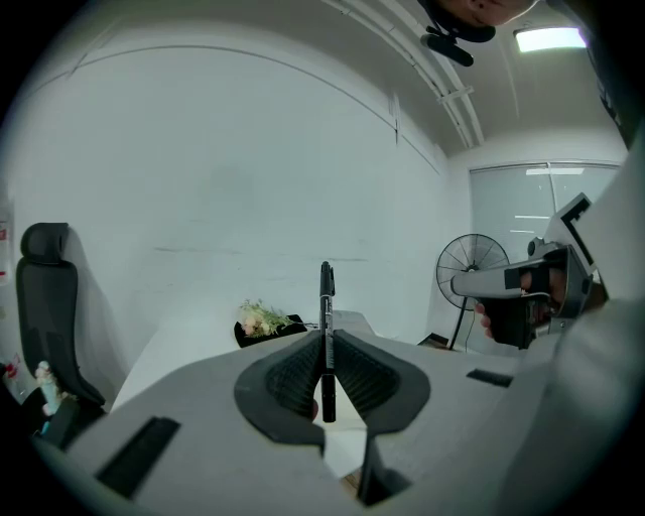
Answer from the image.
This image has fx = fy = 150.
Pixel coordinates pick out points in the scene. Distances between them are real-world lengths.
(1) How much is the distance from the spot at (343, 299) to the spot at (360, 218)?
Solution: Straight line: 47.4 cm.
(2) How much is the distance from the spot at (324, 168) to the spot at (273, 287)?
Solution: Straight line: 61.2 cm.
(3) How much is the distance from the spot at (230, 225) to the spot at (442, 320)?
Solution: Straight line: 250.7 cm.
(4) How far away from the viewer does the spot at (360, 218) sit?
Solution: Maybe 84.2 cm.
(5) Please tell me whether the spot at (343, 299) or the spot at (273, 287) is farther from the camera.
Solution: Farther: the spot at (343, 299)
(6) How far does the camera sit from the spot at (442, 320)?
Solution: The camera is 168.5 cm from the spot at (442, 320).
